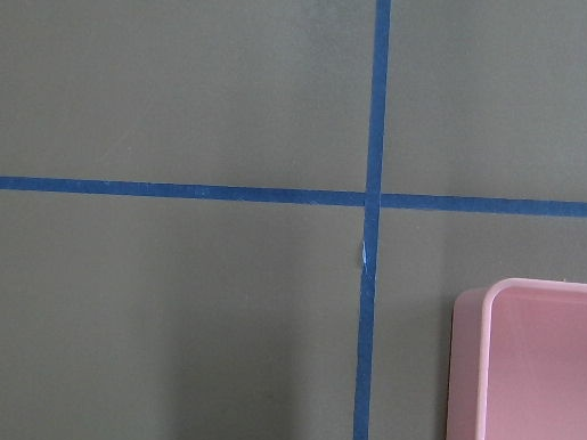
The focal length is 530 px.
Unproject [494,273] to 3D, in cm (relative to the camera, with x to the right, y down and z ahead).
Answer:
(13.5, 3.6, 36.0)

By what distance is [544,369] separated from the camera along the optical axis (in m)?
0.35

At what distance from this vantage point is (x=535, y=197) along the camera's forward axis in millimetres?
363

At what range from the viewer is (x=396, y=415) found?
0.36m

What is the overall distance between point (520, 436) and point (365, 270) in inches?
5.76

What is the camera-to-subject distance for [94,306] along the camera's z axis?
37.8 centimetres

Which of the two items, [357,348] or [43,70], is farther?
[43,70]

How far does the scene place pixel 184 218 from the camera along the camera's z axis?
37.9cm

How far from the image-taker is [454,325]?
0.35 metres

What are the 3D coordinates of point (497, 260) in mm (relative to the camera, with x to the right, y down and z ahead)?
(138, 27, 361)

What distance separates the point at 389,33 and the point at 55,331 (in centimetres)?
32.3

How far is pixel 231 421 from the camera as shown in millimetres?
364

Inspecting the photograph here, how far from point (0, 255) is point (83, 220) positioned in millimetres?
69

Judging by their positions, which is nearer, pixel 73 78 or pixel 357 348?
pixel 357 348

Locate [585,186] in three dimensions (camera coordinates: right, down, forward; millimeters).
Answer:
(196, -23, 362)

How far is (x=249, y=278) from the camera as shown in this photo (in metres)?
0.37

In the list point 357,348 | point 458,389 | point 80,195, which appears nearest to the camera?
point 458,389

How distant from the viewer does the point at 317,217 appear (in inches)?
14.65

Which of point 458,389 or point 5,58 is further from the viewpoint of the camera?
point 5,58

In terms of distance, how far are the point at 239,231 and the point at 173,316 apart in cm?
7.7

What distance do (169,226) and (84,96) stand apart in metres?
0.12

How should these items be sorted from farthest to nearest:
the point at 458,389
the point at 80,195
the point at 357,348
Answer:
1. the point at 80,195
2. the point at 357,348
3. the point at 458,389

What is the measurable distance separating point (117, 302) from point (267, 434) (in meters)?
0.14
